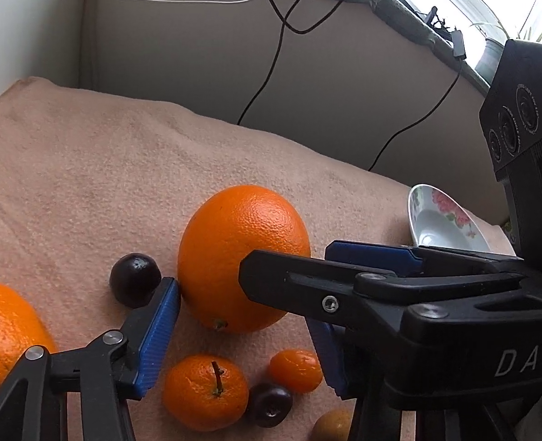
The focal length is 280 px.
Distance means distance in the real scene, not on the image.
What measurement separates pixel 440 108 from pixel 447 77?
0.060m

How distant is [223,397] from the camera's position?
9.5cm

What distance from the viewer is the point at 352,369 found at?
6.9 cm

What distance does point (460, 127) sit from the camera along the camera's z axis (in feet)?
1.380

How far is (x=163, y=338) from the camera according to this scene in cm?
8.7

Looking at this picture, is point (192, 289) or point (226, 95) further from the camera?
point (226, 95)

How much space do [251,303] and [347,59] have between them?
351 mm

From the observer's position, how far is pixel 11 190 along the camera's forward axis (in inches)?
4.70

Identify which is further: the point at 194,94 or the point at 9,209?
the point at 194,94

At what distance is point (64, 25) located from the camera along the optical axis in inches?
8.14

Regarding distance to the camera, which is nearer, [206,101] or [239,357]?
[239,357]

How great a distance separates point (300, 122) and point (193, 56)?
0.183 m

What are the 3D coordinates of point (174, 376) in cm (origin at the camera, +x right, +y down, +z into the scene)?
(-3.8, 6.5, 9.7)

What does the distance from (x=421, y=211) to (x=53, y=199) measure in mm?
323

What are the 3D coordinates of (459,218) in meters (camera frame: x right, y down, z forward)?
(0.239, 0.000, 0.292)

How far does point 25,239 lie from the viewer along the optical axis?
0.367 feet

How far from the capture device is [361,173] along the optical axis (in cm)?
29.5

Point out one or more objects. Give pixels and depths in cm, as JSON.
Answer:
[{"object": "little glossy kumquat", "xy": [296, 370], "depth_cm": 12.4}, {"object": "brownish round fruit", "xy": [331, 434], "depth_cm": 10.5}, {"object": "white floral-rimmed bowl", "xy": [445, 224], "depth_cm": 28.6}, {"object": "small stemmed mandarin", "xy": [206, 391], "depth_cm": 9.4}, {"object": "peach-coloured towel", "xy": [74, 180], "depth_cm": 14.7}, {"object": "dark round plum", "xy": [270, 404], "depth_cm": 10.8}]
